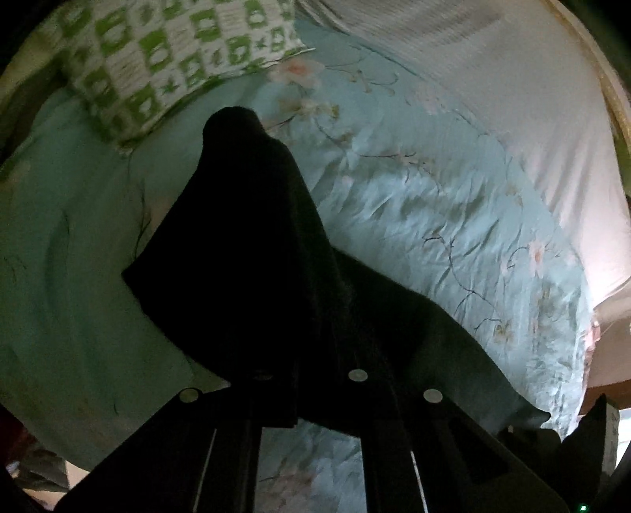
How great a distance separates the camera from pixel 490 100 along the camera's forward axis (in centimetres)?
29.2

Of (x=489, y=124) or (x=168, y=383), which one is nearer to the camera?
(x=168, y=383)

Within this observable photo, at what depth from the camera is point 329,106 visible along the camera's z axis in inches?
11.36

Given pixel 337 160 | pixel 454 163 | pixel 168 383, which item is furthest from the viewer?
pixel 454 163

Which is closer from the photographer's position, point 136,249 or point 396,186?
point 136,249

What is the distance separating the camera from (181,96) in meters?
0.21

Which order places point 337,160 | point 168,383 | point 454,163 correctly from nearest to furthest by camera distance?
point 168,383
point 337,160
point 454,163

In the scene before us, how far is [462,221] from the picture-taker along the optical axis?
1.042ft

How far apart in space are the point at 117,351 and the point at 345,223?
256 mm

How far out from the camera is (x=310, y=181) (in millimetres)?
251

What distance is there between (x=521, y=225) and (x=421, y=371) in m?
0.36

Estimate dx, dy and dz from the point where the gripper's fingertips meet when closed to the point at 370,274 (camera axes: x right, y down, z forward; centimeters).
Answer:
(5.7, -2.3, 10.6)

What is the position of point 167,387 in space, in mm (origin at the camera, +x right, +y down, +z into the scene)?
(-124, 106, 161)

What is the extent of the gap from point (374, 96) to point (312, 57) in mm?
131

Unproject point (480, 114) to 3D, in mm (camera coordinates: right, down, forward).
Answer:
(334, -295, 332)

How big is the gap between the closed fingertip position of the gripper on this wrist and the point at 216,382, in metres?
0.11

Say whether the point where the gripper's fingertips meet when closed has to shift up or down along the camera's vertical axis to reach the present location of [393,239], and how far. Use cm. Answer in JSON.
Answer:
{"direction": "up", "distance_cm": 6.1}

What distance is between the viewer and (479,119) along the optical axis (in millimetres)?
342

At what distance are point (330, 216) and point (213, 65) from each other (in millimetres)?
248

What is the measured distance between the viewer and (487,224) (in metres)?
0.33

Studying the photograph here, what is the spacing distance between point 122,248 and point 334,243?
0.21 metres

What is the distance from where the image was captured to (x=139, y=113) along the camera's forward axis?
17.9 cm

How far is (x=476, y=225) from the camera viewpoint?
1.081 feet

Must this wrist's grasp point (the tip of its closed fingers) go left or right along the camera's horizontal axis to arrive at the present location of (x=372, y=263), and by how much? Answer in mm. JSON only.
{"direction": "right", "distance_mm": 63}

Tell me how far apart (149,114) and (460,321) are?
47.2cm

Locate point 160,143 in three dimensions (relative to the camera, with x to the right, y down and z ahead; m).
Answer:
(-0.166, -0.131, 0.205)

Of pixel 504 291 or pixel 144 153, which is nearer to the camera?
pixel 144 153
